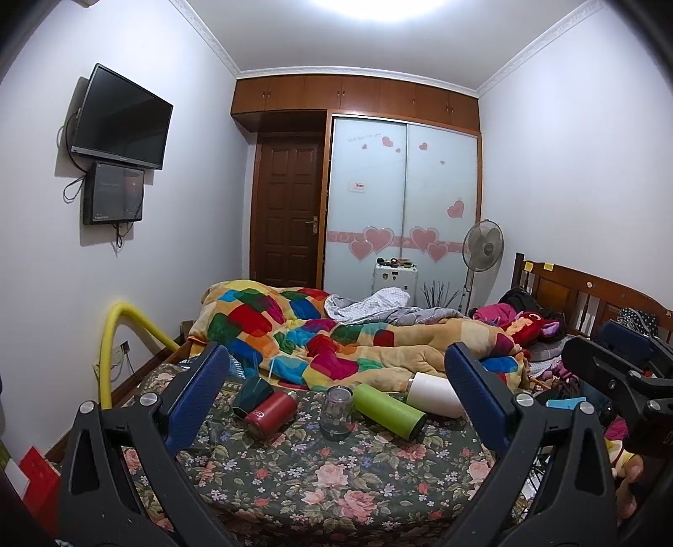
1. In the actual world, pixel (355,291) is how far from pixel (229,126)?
7.0ft
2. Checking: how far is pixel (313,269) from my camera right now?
10.0ft
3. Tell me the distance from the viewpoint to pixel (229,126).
7.3ft
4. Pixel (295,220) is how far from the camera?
9.8ft
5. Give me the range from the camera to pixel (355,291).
8.1ft
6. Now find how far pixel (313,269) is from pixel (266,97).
6.6ft
